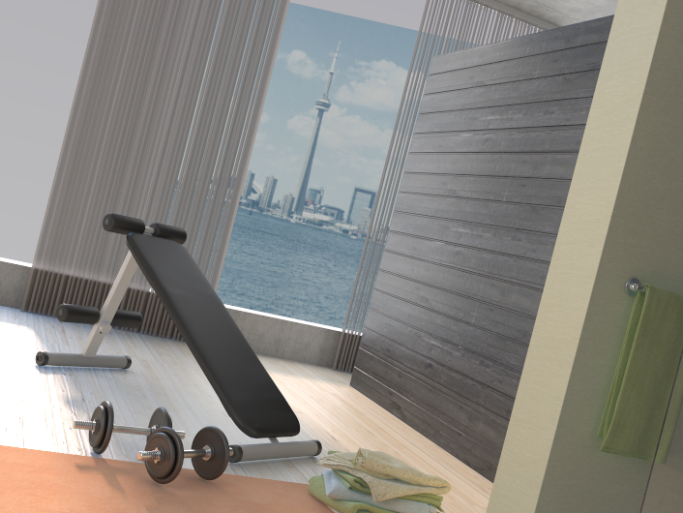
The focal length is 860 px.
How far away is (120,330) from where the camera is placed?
534cm

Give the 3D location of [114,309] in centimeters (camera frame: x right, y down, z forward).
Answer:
(-105, 25, 402)

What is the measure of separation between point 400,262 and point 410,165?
2.08 ft

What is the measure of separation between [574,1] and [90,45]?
10.1 feet

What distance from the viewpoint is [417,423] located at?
14.9 feet

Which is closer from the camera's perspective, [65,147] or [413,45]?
[65,147]

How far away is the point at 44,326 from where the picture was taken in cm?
485

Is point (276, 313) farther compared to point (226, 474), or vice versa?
point (276, 313)

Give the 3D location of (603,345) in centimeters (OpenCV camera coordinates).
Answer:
(66, 22, 213)

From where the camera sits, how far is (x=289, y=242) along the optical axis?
116 ft

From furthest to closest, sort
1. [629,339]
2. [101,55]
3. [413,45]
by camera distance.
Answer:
1. [413,45]
2. [101,55]
3. [629,339]

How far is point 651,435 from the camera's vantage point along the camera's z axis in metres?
2.14

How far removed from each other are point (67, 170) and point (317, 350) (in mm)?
2017

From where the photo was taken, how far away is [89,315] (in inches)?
155

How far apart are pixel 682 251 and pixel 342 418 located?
2505mm

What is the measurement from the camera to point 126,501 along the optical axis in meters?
2.48

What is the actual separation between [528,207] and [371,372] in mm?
1638

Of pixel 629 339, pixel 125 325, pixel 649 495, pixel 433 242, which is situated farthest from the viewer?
pixel 433 242

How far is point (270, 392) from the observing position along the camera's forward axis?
349 cm

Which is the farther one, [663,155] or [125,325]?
[125,325]

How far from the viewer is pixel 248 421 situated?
3234 millimetres

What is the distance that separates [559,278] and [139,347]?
3.23m

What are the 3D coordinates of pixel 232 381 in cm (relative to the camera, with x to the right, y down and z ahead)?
(-43, 49, 338)
